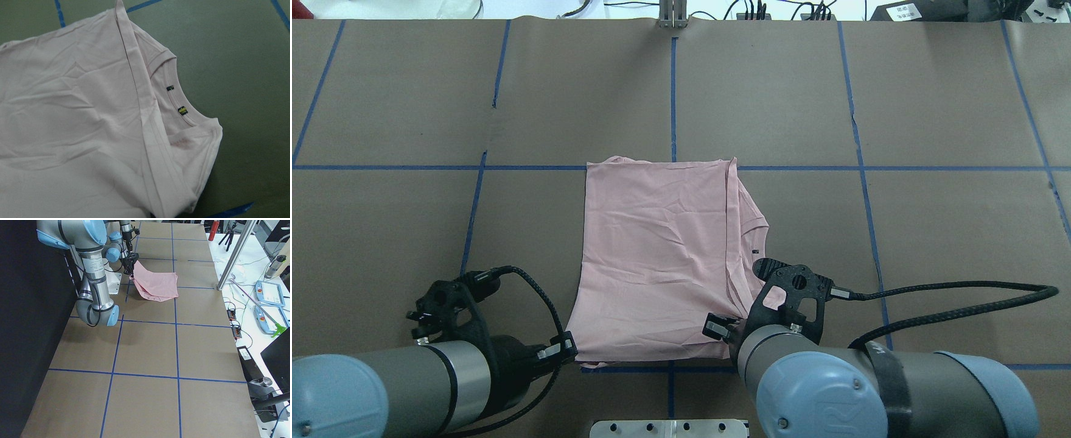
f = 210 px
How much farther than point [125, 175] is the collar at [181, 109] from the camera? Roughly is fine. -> Around 5 centimetres.
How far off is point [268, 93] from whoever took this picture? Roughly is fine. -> Around 34 centimetres.
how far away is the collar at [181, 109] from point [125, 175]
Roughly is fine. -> Around 14 centimetres.
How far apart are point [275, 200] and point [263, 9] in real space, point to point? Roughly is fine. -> Around 32 centimetres.
